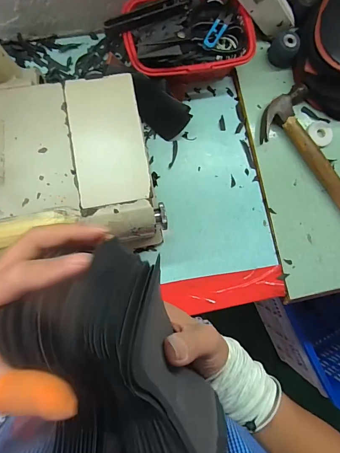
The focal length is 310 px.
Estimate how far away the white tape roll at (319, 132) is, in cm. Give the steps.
Opposite edges: (313, 121), (328, 144)
Physical span: about 5.3 cm
Span in the image = sqrt((328 - 313)^2 + (144 - 121)^2) = 27 px
Distance = focal length * physical span / span in the image = 310 * 5.3 / 27 = 60.9 cm
